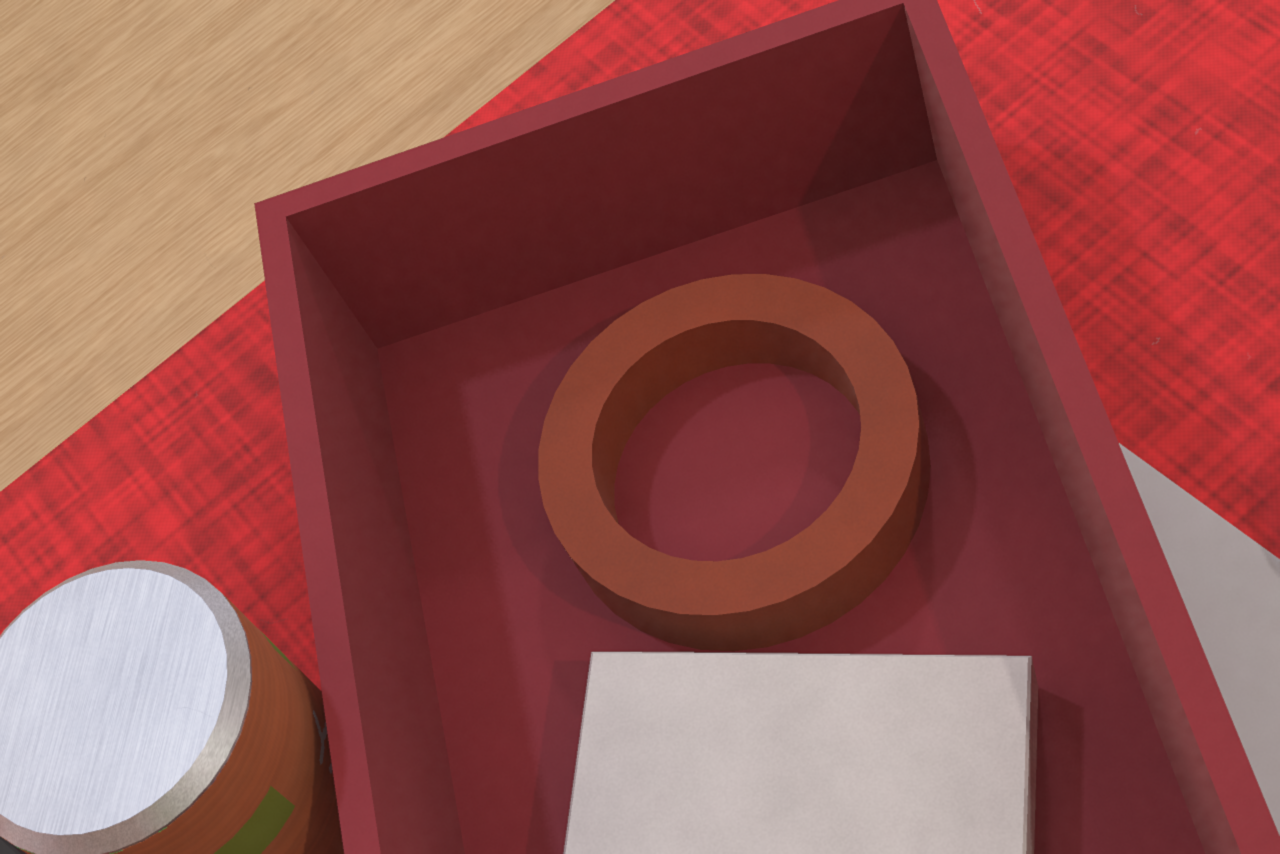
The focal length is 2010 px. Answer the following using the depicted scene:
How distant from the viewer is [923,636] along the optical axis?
1.761 ft

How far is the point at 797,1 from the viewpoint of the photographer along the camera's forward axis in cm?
66.3

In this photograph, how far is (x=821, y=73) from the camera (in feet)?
1.866

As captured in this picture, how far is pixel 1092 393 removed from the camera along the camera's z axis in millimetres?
478

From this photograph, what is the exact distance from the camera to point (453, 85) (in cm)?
160.3

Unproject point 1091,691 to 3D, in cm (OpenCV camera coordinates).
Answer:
(11.6, 6.8, 51.7)

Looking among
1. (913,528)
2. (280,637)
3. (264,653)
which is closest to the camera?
(264,653)

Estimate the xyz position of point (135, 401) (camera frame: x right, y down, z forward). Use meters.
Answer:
(-0.163, -0.008, 0.651)

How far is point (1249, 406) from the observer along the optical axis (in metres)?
0.550

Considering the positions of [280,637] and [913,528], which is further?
[280,637]

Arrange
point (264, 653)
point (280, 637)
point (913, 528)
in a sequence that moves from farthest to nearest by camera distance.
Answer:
point (280, 637), point (913, 528), point (264, 653)

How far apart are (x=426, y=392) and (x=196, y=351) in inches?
3.46

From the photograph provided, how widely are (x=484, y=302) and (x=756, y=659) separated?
0.161m

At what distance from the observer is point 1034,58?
0.627m

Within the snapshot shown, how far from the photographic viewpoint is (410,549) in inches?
23.20

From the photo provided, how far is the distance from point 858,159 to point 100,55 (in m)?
1.261

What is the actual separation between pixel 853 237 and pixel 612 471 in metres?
0.103

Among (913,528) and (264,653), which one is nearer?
(264,653)

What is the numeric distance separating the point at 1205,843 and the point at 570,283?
0.256 metres

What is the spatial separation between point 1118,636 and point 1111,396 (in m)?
0.075

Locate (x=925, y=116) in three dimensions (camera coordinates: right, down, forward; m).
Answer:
(0.084, -0.092, 0.594)

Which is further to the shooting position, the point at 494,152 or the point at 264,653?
the point at 494,152

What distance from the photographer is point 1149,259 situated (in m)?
0.581
